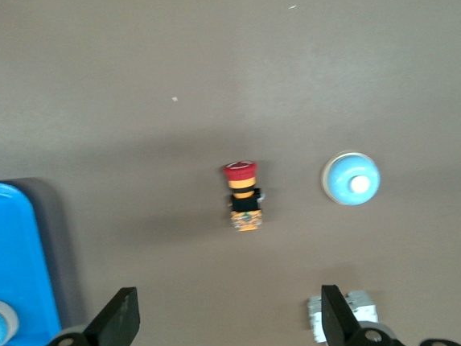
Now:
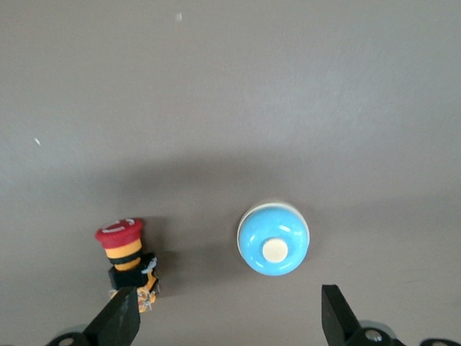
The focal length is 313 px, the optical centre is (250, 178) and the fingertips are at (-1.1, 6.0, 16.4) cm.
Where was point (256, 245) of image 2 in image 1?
[344, 181]
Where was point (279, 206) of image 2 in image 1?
[358, 155]
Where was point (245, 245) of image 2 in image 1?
[334, 181]
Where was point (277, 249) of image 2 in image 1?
[361, 184]
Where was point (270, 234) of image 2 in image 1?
[356, 173]
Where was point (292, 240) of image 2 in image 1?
[370, 178]
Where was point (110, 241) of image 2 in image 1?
[234, 176]
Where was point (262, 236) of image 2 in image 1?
[350, 174]
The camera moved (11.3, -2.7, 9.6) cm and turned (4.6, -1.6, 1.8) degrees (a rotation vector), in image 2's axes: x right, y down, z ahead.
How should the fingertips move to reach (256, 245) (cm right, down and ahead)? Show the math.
Match in image 1: (344, 181)
Lens distortion: small
Corrected for the turn = (344, 181) rotated by (-4.6, 1.6, -1.8) degrees = (354, 203)
Disparity in x = 354 - 256 = 98 px
Pixels from centre = 354 - 250 = 104 px
Depth = (focal length · move right - pixels from centre · move ahead) / disparity = (313 · 11.3 - 104 · 9.6) / 98 = (3536.9 - 998.4) / 98 = 2538.5 / 98 = 25.9 cm
Right of the camera = (x - centre x) · depth / focal length = (256 - 250) · 25.9 / 313 = 0.5 cm
Down from the camera = (y - centre y) · depth / focal length = (245 - 178) · 25.9 / 313 = 5.5 cm
From the fingertips = (right, down, depth) - fingertips = (0.5, 5.5, 25.9) - (-1.1, 6.0, 16.4) = (1.6, -0.5, 9.5) cm
Is that point where the fingertips would close? no
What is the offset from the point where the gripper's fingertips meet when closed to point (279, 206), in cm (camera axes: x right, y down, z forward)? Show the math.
Match in image 1: (358, 155)
Lens distortion: small
Corrected for the turn = (358, 155) rotated by (-4.6, 1.6, -1.8) degrees = (367, 177)
Disparity in x = 367 - 279 = 88 px
Pixels from centre = 367 - 250 = 117 px
Depth = (focal length · move right - pixels from centre · move ahead) / disparity = (313 · 11.3 - 117 · 9.6) / 88 = (3536.9 - 1123.2) / 88 = 2413.7 / 88 = 27.4 cm
Right of the camera = (x - centre x) · depth / focal length = (279 - 250) · 27.4 / 313 = 2.5 cm
Down from the camera = (y - centre y) · depth / focal length = (206 - 178) · 27.4 / 313 = 2.5 cm
From the fingertips = (right, down, depth) - fingertips = (2.5, 2.5, 27.4) - (-1.1, 6.0, 16.4) = (3.6, -3.5, 11.0) cm
Is that point where the fingertips would close? no
